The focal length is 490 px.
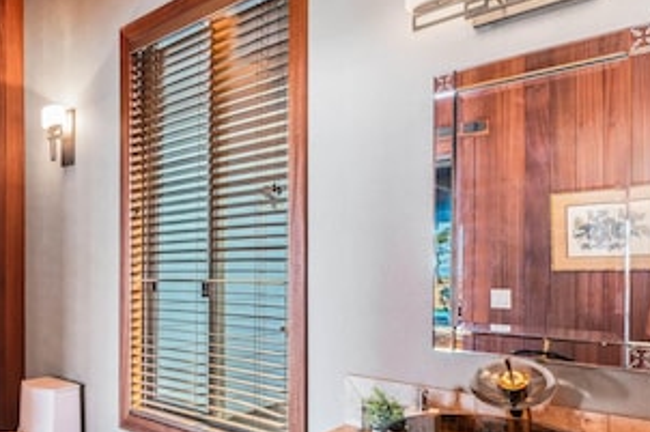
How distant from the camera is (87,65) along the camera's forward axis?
2.72 m

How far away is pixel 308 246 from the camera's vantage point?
1742mm

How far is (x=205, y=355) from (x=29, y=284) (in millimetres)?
1594

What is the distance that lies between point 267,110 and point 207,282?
0.77 metres

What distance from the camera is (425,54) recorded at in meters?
1.57

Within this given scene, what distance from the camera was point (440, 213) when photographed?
1.47 m

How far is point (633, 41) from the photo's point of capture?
1.26m

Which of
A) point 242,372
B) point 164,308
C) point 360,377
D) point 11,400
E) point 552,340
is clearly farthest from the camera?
point 11,400

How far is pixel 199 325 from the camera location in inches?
84.0

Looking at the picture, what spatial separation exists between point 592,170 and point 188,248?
161cm

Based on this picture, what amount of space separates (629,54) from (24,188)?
10.2 ft

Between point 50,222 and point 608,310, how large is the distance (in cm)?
283

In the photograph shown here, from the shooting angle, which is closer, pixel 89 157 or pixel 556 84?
pixel 556 84

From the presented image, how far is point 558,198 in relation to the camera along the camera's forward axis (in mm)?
1298

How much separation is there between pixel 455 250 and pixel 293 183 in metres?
0.63

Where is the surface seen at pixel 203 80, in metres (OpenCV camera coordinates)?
(-0.55, -0.58, 2.23)

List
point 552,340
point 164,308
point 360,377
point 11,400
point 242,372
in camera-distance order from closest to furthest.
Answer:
point 552,340
point 360,377
point 242,372
point 164,308
point 11,400

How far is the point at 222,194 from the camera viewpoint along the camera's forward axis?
2.11m

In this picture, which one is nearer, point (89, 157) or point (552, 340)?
point (552, 340)

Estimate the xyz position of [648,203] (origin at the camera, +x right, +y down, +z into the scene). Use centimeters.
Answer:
(72, -2, 120)

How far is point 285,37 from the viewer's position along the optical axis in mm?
1965

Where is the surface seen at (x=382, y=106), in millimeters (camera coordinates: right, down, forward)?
(166, -327, 1630)

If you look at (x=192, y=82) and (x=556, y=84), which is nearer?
(x=556, y=84)
